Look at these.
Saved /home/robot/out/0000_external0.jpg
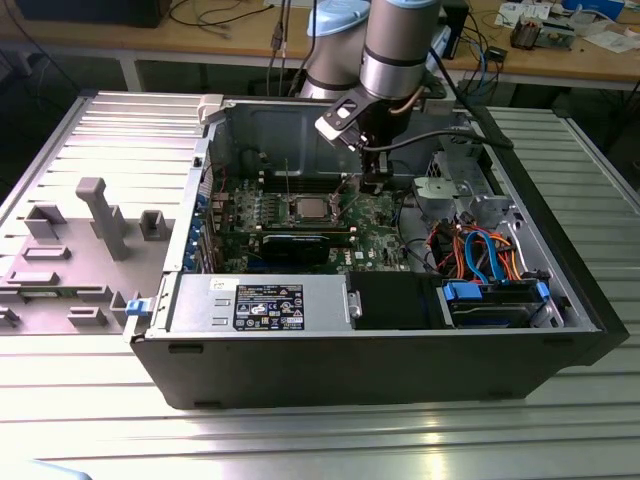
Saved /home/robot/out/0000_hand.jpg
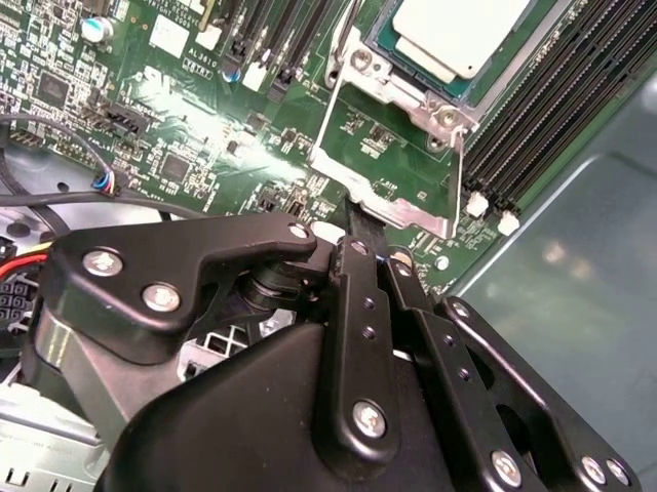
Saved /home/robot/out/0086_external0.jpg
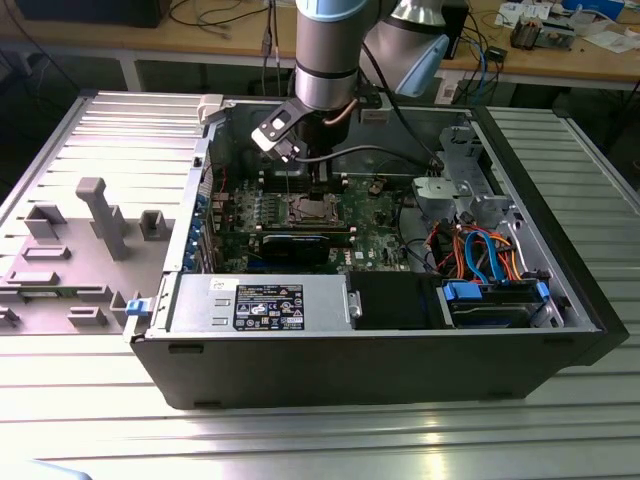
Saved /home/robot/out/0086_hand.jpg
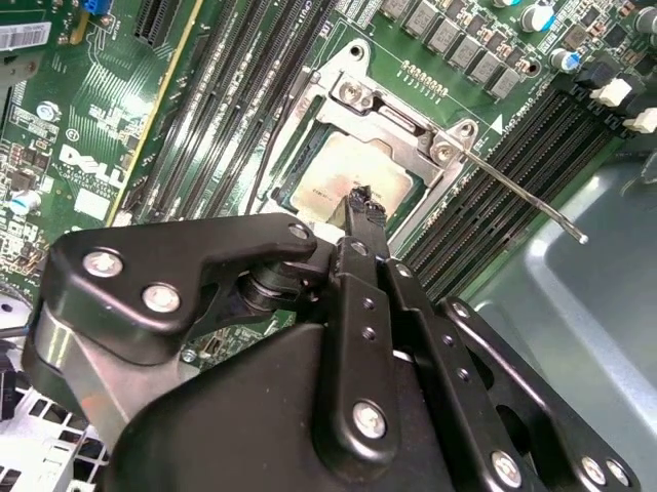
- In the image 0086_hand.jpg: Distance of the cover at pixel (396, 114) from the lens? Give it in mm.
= 162
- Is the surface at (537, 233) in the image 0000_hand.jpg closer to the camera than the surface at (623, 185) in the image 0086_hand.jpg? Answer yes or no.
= no
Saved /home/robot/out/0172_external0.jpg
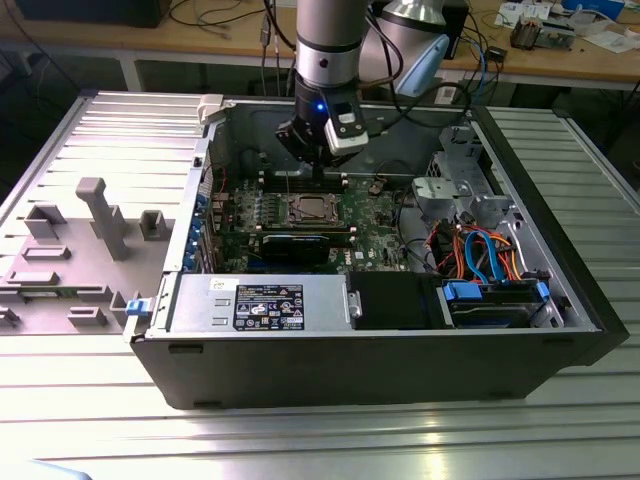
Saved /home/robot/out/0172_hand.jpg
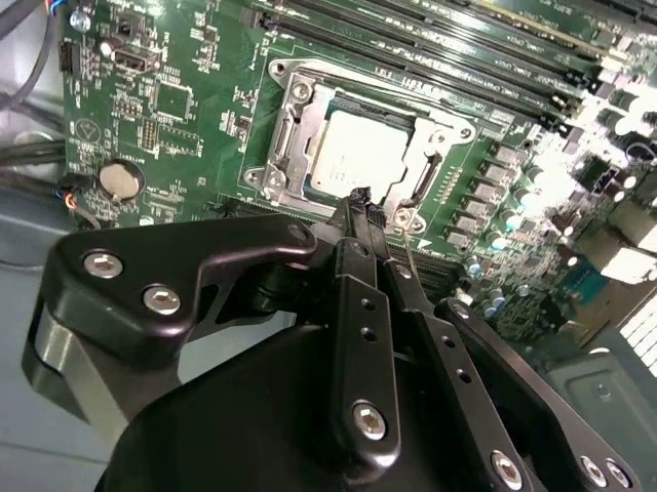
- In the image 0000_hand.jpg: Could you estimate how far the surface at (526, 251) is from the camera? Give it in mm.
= 201
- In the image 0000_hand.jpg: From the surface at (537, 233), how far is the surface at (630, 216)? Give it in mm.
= 44
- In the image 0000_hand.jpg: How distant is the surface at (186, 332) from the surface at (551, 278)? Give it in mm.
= 165
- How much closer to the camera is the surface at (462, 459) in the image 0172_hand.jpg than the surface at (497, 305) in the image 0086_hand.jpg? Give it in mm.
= 132
